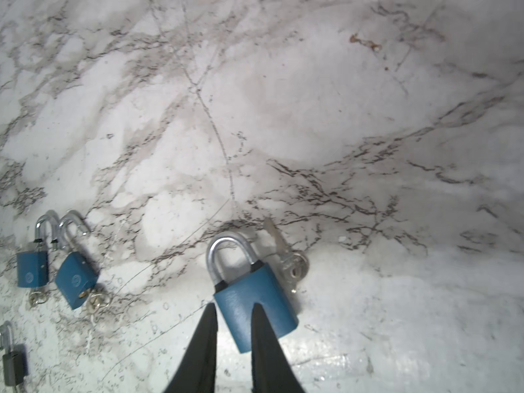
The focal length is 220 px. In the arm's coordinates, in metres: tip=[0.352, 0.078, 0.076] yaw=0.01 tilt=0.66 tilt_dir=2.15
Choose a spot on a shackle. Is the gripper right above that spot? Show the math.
Shackle: at (228, 236)
Going straight down, the gripper lands at: (262, 283)
Offset right in the picture ≈ -0.025 m
Offset up in the picture ≈ 0.025 m
Picture right, in the arm's axes = (cos(yaw), sin(yaw)) = (cos(0.01), sin(0.01)) = (1.000, 0.010)
Picture up, in the arm's axes = (-sin(yaw), cos(yaw)) = (-0.010, 1.000)
Move = offset right · picture right + offset up · picture up = -0.025 · (1.000, 0.010) + 0.025 · (-0.010, 1.000) = (-0.025, 0.025) m
New position = tip + move = (0.352, 0.078) + (-0.025, 0.025) = (0.327, 0.103) m
Distance to move = √((-0.025)² + 0.025²) = 0.035 m
Lined up (within 0.02 m)? 0.035 ≥ 0.02, so no
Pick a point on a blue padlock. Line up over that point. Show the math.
Blue padlock: at (32, 266)
Going straight down, the gripper lands at: (262, 283)
Offset right in the picture ≈ -0.250 m
Offset up in the picture ≈ -0.013 m (measured in the arm's xy plane; from this camera angle, the point appears above the landing spot)
Picture right, in the arm's axes = (cos(yaw), sin(yaw)) = (cos(0.01), sin(0.01)) = (1.000, 0.010)
Picture up, in the arm's axes = (-sin(yaw), cos(yaw)) = (-0.010, 1.000)
Move = offset right · picture right + offset up · picture up = -0.250 · (1.000, 0.010) + (-0.013) · (-0.010, 1.000) = (-0.250, -0.015) m
New position = tip + move = (0.352, 0.078) + (-0.250, -0.015) = (0.102, 0.063) m
Distance to move = √((-0.250)² + (-0.015)²) = 0.250 m
Lined up already (within 0.02 m)? 0.250 ≥ 0.02, so no
